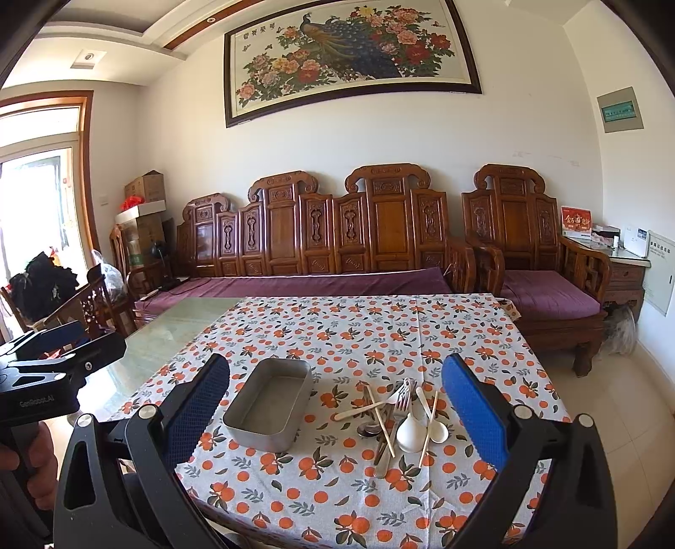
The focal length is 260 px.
### What's the z-distance of the armchair at 539,270 from the camera? Use feet. Leave out the unit.
4.1

### How far are the metal fork at 401,400 and the metal spoon at 369,428 from each other? Use feet. Leave out the unit.
0.3

### How far back from the lens is the empty grey metal tray at 268,401? Use feet. Leave out the unit.
1.6

### Let me check the distance from the empty grey metal tray at 268,401 to the armchair at 539,270. Use feet. Leave out the unit.
5.4

### Is the metal fork at 401,400 out past 2 feet from the camera? Yes or no?
no

### I need the actual distance from point 517,231 to point 421,482, not the on-screen one. Use feet. Leave out the unit.
5.1

### Nearer to camera: the metal spoon at 369,428, or point 517,231?
metal spoon at 369,428

### What is the true 3D distance from point 182,179 to point 336,186? Use feet. Leave out the unit.
4.6

